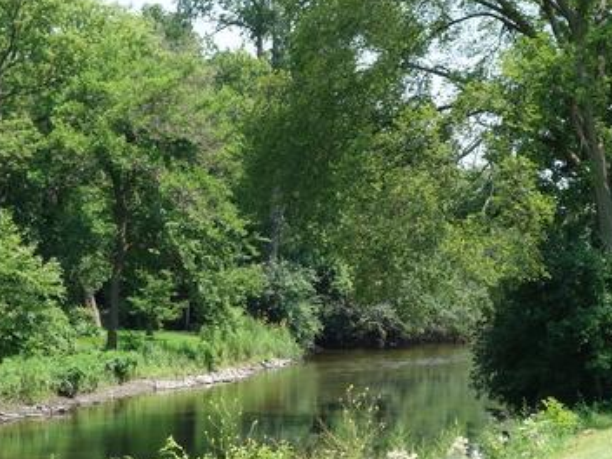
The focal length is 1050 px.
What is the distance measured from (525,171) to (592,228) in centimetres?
500

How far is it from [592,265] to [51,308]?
65.6ft

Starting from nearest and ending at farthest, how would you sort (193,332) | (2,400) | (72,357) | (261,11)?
(2,400) → (72,357) → (261,11) → (193,332)

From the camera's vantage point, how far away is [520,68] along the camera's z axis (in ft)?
73.6

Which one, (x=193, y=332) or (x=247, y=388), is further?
(x=193, y=332)

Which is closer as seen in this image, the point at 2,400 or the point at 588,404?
the point at 588,404

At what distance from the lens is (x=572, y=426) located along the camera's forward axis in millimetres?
18382

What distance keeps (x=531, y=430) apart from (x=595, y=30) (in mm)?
10083

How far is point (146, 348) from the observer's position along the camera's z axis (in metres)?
41.6

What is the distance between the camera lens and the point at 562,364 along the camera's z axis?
2391 centimetres

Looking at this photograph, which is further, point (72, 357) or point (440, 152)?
point (72, 357)

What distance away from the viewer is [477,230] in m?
22.2

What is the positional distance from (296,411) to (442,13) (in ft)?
43.0

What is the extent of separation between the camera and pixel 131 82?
142 feet

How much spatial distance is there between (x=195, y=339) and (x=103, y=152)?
9647mm

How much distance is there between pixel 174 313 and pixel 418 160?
80.3 ft

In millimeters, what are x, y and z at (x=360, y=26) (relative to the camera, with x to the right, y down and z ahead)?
(1166, -4351, 22960)

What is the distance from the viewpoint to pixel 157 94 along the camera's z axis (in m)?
43.1

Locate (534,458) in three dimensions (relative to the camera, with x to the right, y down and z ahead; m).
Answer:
(3.34, 3.35, 15.43)

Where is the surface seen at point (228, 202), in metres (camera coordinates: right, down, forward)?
(-3.31, -1.15, 44.77)

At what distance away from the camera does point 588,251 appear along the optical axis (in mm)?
22953

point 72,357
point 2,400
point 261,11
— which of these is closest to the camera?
point 2,400

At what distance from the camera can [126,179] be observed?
43.8 meters
